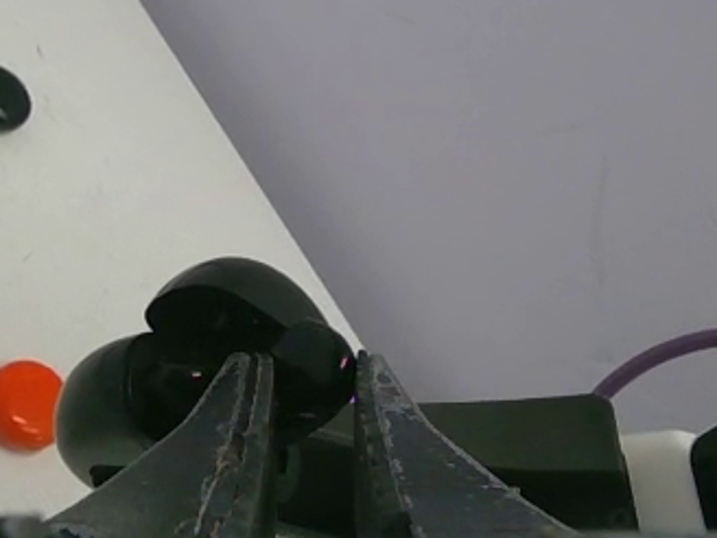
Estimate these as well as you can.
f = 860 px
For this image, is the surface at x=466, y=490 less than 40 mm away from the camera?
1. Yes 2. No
2. No
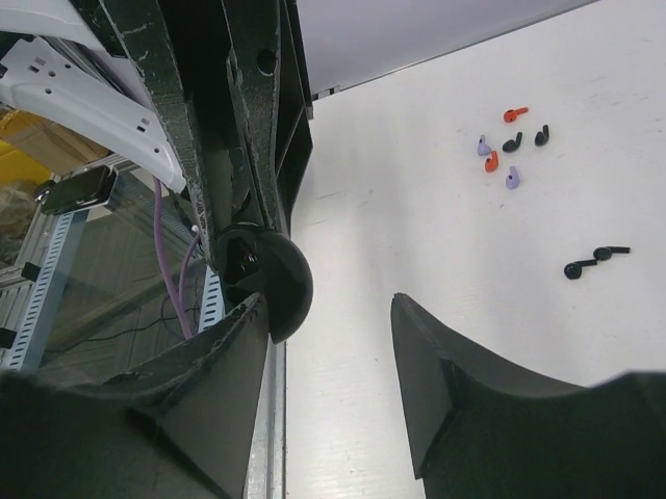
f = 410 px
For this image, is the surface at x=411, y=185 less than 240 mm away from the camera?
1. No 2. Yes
1. No
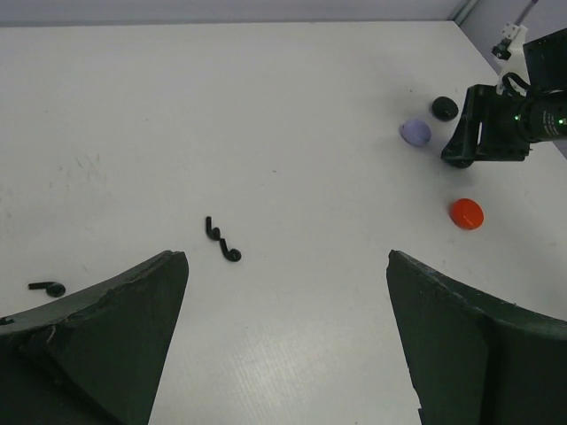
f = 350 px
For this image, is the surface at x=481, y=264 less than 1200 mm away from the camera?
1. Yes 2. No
1. Yes
